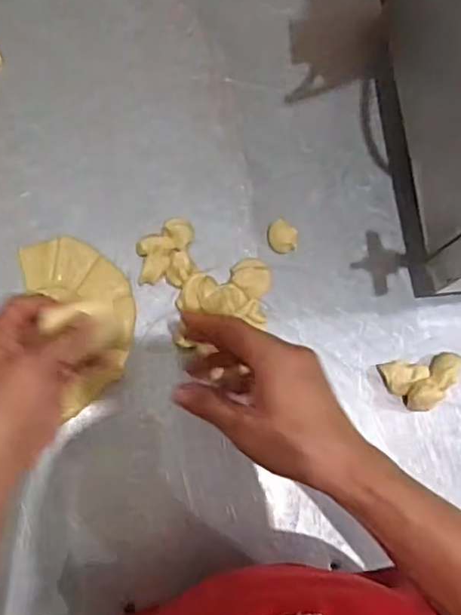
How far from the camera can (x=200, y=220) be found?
0.61m

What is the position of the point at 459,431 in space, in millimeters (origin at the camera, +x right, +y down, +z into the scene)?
(220, 122, 579)

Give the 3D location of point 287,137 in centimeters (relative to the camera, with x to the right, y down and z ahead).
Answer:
(5.8, -17.6, 64.0)

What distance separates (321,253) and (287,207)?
59 mm

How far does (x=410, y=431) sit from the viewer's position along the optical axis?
1.883 ft

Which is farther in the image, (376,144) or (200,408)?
(376,144)

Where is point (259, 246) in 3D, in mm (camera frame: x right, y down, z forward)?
(28, -60, 608)

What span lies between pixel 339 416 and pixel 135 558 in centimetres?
26.8

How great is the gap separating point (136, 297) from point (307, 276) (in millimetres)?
175

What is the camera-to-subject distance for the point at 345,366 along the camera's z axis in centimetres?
58.6

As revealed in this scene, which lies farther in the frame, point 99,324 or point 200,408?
point 99,324

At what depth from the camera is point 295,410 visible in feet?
1.29

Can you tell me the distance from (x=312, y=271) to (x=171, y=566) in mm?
325

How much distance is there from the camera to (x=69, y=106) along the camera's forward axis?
0.62 m

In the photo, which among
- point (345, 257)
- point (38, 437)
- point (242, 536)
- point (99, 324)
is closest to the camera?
point (38, 437)

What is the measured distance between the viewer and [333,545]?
545 mm

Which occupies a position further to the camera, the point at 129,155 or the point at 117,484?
the point at 129,155

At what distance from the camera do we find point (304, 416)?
39.2 cm

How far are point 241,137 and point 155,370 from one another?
26.3 cm

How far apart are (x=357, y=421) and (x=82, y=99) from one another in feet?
1.43

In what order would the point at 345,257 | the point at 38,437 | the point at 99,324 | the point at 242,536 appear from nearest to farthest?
the point at 38,437 < the point at 99,324 < the point at 242,536 < the point at 345,257

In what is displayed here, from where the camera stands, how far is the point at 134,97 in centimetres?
63.3

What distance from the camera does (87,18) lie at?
64.4 cm
